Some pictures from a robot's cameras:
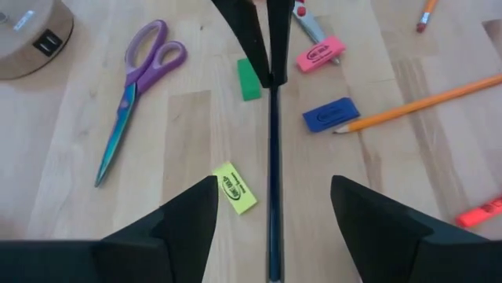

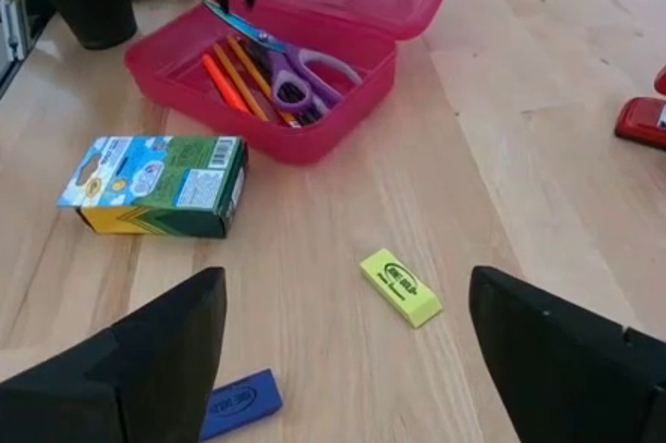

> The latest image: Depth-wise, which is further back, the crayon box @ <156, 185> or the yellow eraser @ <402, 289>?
the crayon box
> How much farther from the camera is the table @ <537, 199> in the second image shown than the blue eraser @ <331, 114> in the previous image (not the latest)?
0.073 m
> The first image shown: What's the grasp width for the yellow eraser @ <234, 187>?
0.020 m
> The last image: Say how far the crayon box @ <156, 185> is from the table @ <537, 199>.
0.248 m
